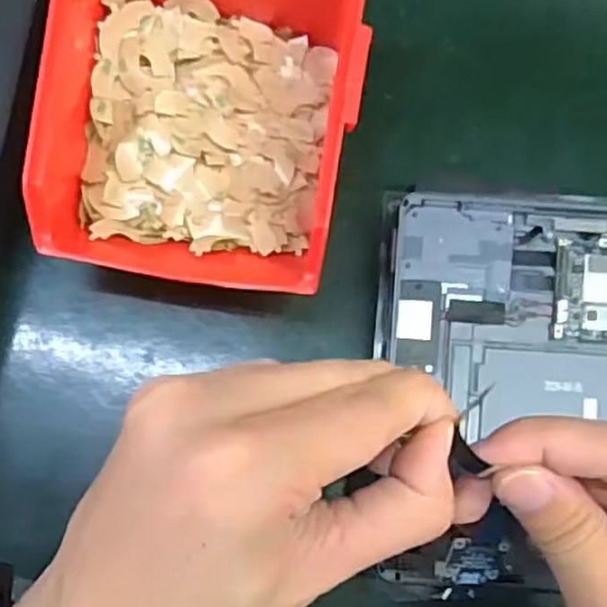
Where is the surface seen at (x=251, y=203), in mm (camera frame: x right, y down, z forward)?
(-25, -42, 326)

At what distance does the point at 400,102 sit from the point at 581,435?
19.8 centimetres

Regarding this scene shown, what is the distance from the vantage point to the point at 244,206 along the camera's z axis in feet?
1.06

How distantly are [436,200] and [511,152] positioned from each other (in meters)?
0.06

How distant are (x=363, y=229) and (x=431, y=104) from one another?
67 millimetres

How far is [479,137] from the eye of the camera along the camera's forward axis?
0.35 metres

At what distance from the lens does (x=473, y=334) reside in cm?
30.9

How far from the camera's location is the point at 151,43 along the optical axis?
328mm

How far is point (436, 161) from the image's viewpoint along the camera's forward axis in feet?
1.13

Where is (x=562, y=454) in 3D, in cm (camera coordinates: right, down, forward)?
(7.4, 4.5, 19.8)

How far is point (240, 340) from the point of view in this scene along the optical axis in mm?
329

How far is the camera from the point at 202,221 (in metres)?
0.32

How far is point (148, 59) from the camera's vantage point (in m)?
0.33

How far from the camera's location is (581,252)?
0.32 meters

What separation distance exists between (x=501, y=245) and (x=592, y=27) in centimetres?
12.4

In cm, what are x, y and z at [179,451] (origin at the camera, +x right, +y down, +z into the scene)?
(-2.9, 3.5, 15.3)
